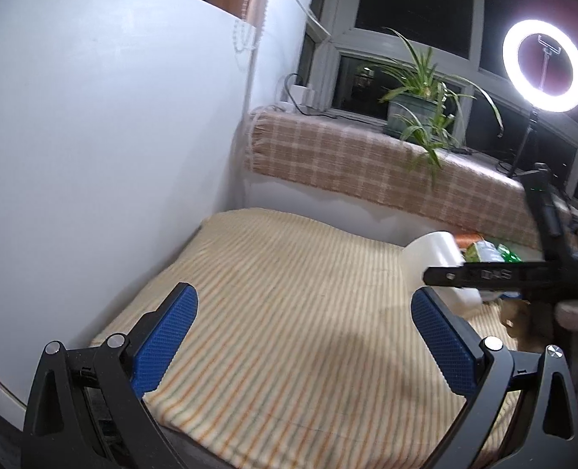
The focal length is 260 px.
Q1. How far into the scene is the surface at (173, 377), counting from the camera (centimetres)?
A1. 19.8 centimetres.

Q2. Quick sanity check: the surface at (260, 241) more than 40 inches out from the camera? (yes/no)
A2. No

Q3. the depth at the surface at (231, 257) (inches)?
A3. Looks like 14.7 inches.

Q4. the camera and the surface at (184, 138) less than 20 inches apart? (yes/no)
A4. Yes

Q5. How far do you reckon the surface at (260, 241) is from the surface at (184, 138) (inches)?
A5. Around 8.2 inches, point to point.

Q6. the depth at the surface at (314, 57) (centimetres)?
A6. About 97.8 centimetres.

